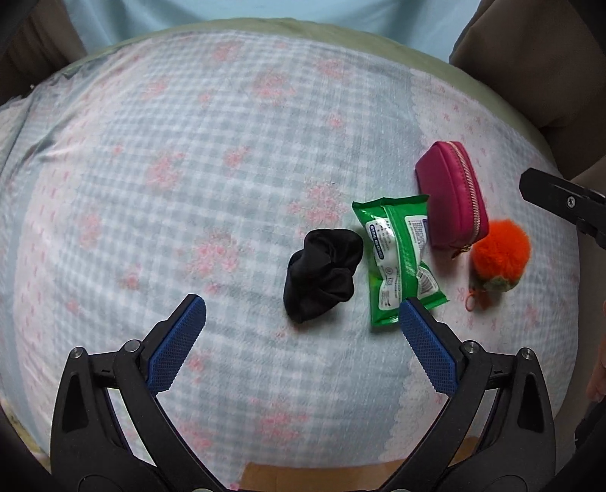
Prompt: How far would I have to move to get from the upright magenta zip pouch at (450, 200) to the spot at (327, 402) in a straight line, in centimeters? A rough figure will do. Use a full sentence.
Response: The 3D distance between the upright magenta zip pouch at (450, 200) and the spot at (327, 402) comes to 21 centimeters.

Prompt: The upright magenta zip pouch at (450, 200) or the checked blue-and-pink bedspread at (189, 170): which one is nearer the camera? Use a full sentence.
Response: In the comparison between the upright magenta zip pouch at (450, 200) and the checked blue-and-pink bedspread at (189, 170), the closer to the camera is the upright magenta zip pouch.

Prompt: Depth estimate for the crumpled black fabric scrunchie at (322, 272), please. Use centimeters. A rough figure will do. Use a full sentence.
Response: Measured from the camera, the crumpled black fabric scrunchie at (322, 272) is 16 centimeters away.

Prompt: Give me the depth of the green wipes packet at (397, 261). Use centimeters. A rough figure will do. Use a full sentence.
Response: The distance between the lens and the green wipes packet at (397, 261) is 17 centimeters.

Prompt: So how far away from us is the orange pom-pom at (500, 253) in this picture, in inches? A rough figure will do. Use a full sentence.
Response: The distance between the lens and the orange pom-pom at (500, 253) is 7 inches.

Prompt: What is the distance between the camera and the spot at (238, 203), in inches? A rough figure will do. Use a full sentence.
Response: Along the camera's viewing axis, the spot at (238, 203) is 8 inches out.

